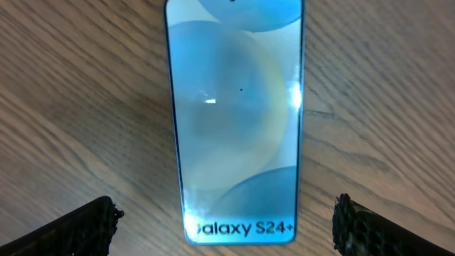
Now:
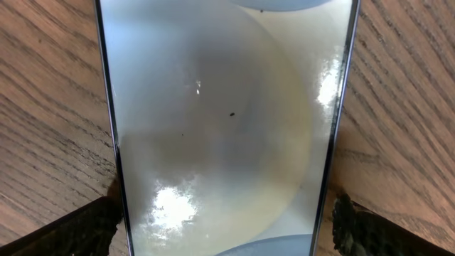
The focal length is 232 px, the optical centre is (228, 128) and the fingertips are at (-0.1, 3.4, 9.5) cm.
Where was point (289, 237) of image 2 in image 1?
[282, 168]
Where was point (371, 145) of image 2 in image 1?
[327, 106]
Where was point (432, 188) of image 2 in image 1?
[371, 133]
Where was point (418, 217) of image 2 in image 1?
[367, 155]
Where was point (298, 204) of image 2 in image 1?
[284, 148]
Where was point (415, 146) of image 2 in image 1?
[355, 106]
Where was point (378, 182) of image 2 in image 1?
[336, 131]
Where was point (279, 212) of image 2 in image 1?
[271, 154]
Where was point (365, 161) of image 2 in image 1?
[325, 117]
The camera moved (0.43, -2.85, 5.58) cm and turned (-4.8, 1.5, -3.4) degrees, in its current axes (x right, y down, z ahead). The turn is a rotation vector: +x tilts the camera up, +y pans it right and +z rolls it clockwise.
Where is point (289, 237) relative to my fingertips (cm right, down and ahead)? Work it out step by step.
In image 1: (282, 168)
Lens distortion: small
Corrected for the turn = (282, 168) rotated by (4.8, -1.5, 3.4) degrees = (273, 151)
Parallax in y = 151 − 237 = -86 px
Pixels from centre = 151 − 128 = 23 px
Depth = (focal length × move down − pixels from centre × move ahead) ÷ parallax = (232 × (-2.85) − 23 × 5.58) ÷ (-86) = (-661.2 − 128.34) ÷ (-86) = -789.54 ÷ (-86) = 9.2 cm
Right of the camera = (x − centre x) × depth ÷ focal length = (289 − 228) × 9.2 ÷ 232 = 2.4 cm
Down from the camera = (y − centre y) × depth ÷ focal length = (237 − 128) × 9.2 ÷ 232 = 4.3 cm
Offset = (right, down, depth) − fingertips = (2.4, 4.3, 9.2) − (-0.1, 3.4, 9.5) = (2.5, 0.9, -0.3) cm
Would closing now pinch that exact spot? maybe
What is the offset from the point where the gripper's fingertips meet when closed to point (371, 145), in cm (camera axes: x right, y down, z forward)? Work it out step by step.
In image 1: (327, 106)
Lens distortion: small
Corrected for the turn = (327, 106) rotated by (4.8, -1.5, 3.4) degrees = (323, 92)
Parallax in y = 92 − 145 = -53 px
Pixels from centre = 92 − 128 = -36 px
Depth = (focal length × move down − pixels from centre × move ahead) ÷ parallax = (232 × (-2.85) − (-36) × 5.58) ÷ (-53) = (-661.2 − (-200.88)) ÷ (-53) = -460.32 ÷ (-53) = 8.7 cm
Right of the camera = (x − centre x) × depth ÷ focal length = (371 − 228) × 8.7 ÷ 232 = 5.4 cm
Down from the camera = (y − centre y) × depth ÷ focal length = (145 − 128) × 8.7 ÷ 232 = 0.6 cm
Offset = (right, down, depth) − fingertips = (5.4, 0.6, 8.7) − (-0.1, 3.4, 9.5) = (5.5, -2.8, -0.8) cm
Would closing now pinch that exact spot? no
